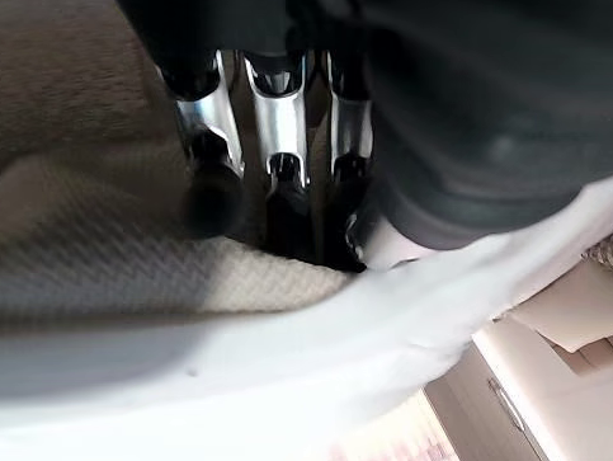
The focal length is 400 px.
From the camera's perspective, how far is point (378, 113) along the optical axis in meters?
0.08

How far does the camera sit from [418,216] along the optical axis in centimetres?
8.3

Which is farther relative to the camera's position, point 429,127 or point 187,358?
point 187,358

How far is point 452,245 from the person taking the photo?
0.09 meters

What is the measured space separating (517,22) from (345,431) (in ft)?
0.52

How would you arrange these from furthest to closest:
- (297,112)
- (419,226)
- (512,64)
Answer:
(297,112) > (419,226) > (512,64)

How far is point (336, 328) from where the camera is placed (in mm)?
121

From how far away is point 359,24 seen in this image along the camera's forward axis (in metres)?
0.07

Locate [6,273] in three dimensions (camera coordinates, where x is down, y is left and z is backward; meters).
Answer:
(0.011, 0.078, -0.101)

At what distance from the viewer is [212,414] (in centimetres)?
12.8

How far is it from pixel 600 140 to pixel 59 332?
0.12m

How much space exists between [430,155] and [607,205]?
0.16 metres

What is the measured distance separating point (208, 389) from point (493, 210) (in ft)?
0.30

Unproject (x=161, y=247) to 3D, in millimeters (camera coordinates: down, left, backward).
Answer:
(5, 39, -106)

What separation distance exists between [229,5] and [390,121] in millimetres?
39

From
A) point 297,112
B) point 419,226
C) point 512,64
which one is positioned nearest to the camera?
point 512,64

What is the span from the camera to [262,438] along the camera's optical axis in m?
0.15

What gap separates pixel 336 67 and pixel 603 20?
0.07 metres

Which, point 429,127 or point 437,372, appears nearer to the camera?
point 429,127

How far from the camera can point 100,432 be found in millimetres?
117

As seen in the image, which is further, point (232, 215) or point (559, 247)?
point (559, 247)

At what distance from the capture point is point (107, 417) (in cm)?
11.1

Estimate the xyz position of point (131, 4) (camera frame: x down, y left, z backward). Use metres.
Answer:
(-0.045, 0.035, -0.085)
